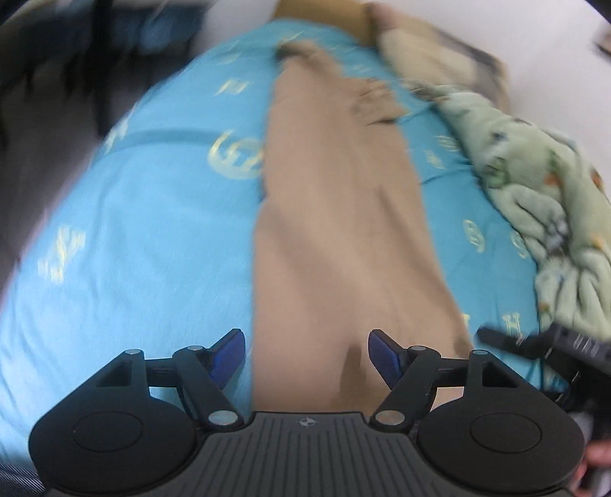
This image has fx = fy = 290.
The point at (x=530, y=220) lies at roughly 49 centimetres from the camera.
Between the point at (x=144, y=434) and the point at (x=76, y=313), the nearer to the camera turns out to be the point at (x=144, y=434).
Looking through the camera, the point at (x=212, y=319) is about 20 centimetres away.
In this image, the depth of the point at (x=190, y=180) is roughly 27 centimetres.
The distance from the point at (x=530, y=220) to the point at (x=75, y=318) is 77 centimetres.
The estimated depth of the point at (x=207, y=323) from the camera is 20 centimetres.
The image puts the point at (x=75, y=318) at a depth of 16 centimetres.
